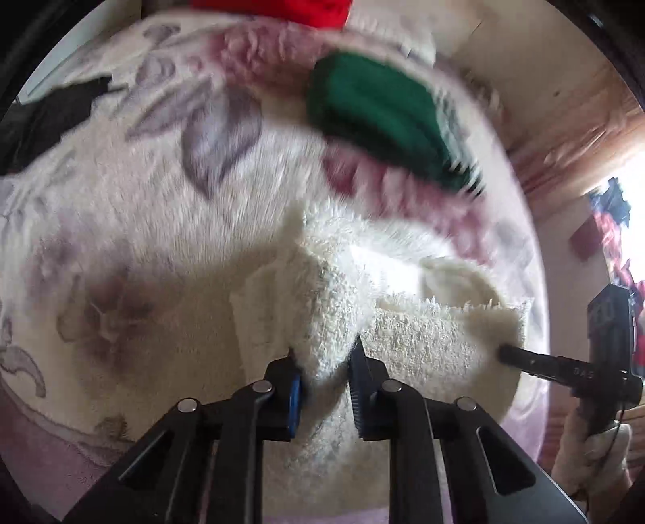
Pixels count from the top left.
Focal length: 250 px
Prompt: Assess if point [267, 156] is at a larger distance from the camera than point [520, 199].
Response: no

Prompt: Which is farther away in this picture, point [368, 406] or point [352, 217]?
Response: point [352, 217]

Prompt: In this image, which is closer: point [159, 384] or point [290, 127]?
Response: point [159, 384]

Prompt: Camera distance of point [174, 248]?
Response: roughly 22.8 centimeters

